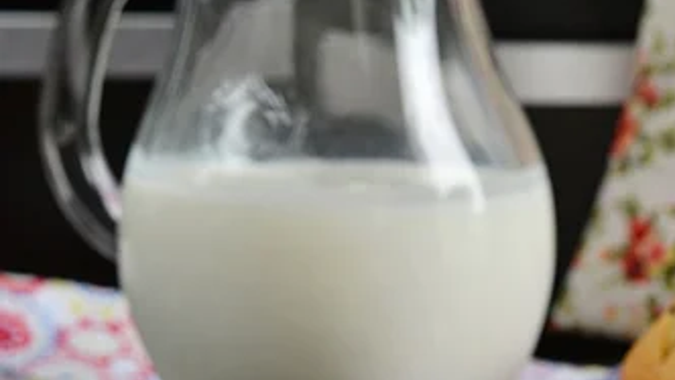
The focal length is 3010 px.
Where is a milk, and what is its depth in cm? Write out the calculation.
Pixel: (336, 283)
Edge pixels: (120, 267), (547, 295)
Apparent size = √((547 − 120)² + (295 − 267)²) = 428 px
Actual size ≈ 13.2 cm
Depth = focal length × actual size ÷ apparent size = 3010 × 13.2 ÷ 428 = 92.8 cm
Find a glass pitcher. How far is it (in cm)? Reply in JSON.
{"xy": [316, 137], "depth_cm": 92.6}
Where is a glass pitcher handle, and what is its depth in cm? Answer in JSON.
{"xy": [88, 72], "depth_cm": 100.6}
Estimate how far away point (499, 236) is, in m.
0.94
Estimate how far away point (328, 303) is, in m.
0.92
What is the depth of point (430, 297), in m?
0.93
